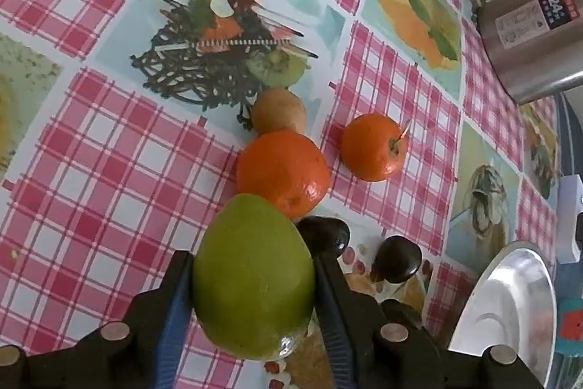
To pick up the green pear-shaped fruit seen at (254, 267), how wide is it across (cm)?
My estimate is 3.4 cm.

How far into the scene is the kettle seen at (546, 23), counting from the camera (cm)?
Somewhere near 25.7 cm.

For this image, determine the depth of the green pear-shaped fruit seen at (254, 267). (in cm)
Depth: 9.7 cm.

